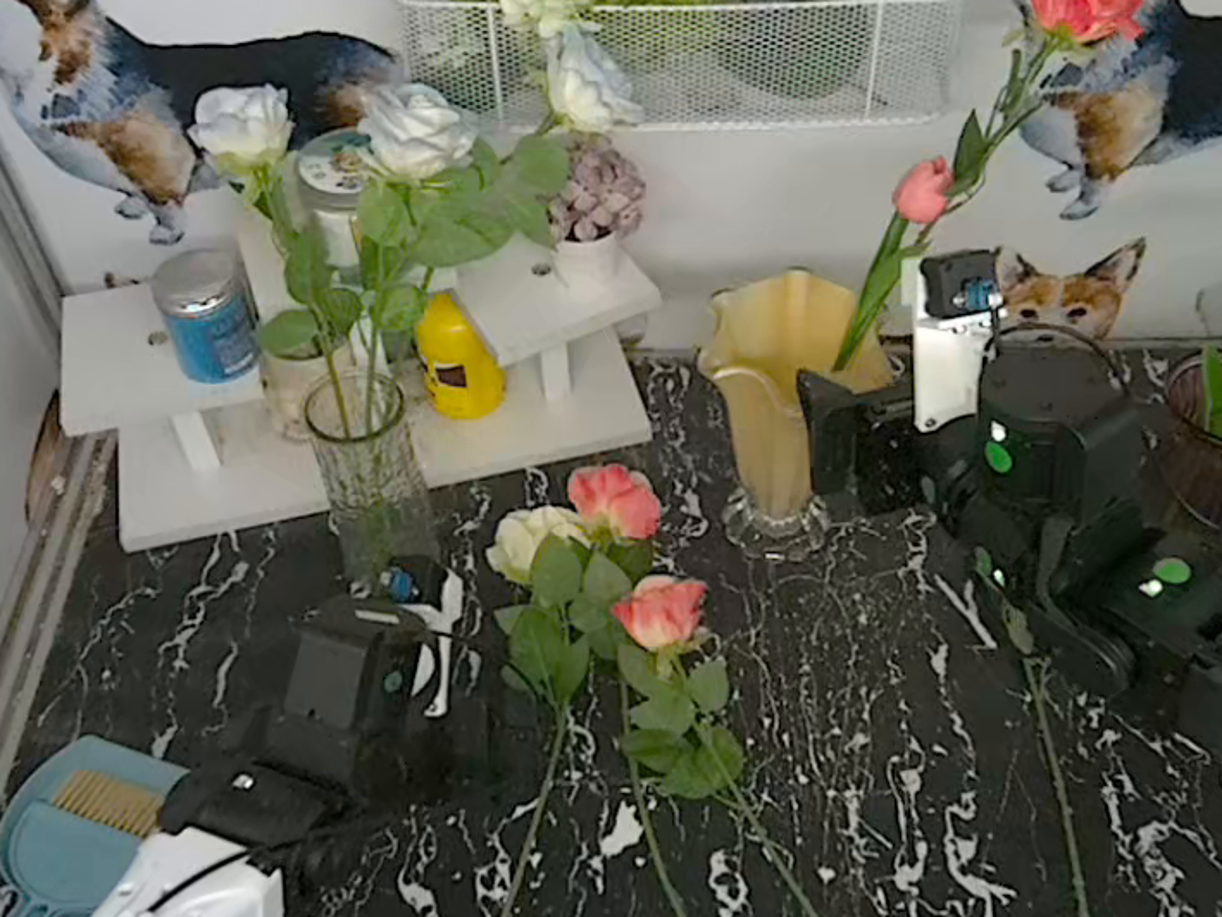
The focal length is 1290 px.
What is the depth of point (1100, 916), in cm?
89.0
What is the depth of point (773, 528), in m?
1.07
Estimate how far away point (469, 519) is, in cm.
112.3
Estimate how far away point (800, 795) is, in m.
0.95
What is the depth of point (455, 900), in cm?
90.5
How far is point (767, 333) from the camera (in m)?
1.00
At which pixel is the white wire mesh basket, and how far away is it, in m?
(807, 19), 0.863 m
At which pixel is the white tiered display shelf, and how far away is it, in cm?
(514, 352), 103.2 cm
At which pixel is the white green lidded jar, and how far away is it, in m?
(328, 166), 0.921 m
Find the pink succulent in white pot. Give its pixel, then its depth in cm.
(602, 200), 99.6 cm
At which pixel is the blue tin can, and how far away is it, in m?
(204, 295), 0.953 m
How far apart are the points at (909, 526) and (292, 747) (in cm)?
62.5
